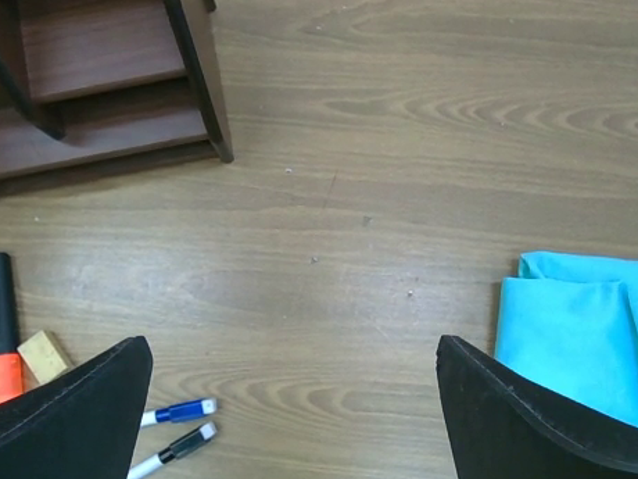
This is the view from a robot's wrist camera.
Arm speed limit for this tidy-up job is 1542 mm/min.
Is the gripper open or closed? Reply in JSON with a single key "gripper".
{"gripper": "open"}
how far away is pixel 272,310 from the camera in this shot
Roughly 38 cm
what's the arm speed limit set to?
1542 mm/min
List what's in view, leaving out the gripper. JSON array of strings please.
["dark brown wooden shelf unit", "folded turquoise cloth", "marker with blue cap", "marker with black cap", "small wooden block", "black and orange-red object", "wood-grain surface"]
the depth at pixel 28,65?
Roughly 32 cm
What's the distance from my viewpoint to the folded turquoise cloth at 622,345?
Roughly 34 cm
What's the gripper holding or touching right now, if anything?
nothing
